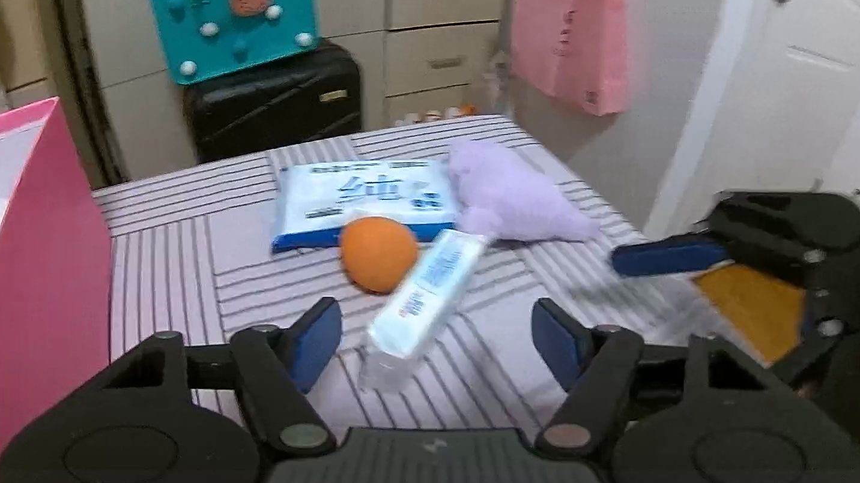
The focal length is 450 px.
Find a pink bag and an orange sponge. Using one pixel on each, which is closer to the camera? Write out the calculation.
Pink bag: pixel (569, 24), depth ≈ 86.1 cm
Orange sponge: pixel (379, 249), depth ≈ 23.4 cm
Comparison: 23.4 < 86.1
Closer to the camera: orange sponge
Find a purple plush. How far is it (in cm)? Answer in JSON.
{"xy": [505, 198], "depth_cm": 26.4}
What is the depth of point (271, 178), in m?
0.322
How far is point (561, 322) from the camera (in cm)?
12.7
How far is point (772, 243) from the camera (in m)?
0.155
